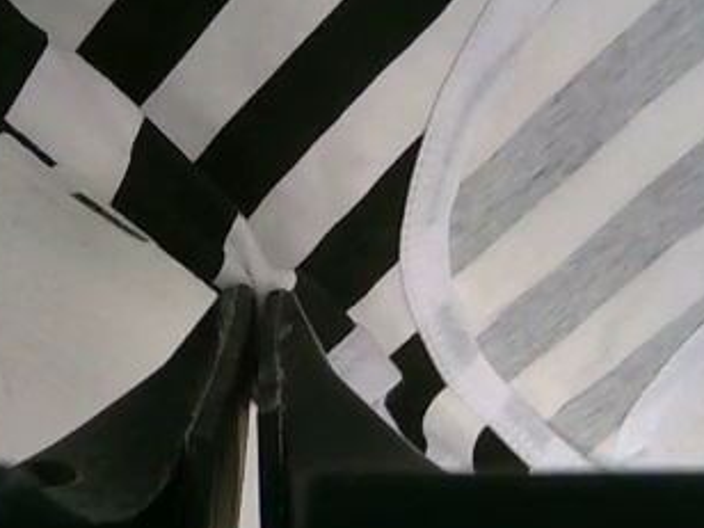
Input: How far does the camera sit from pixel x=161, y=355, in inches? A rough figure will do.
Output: 10 inches
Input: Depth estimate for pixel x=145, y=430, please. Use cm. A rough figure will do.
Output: 9 centimetres
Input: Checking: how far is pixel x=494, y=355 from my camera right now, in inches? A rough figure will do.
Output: 10 inches
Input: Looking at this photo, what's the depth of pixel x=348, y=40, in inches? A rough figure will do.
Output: 8 inches
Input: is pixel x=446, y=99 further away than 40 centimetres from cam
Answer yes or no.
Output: No
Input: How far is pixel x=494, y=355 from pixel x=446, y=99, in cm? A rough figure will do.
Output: 8 centimetres
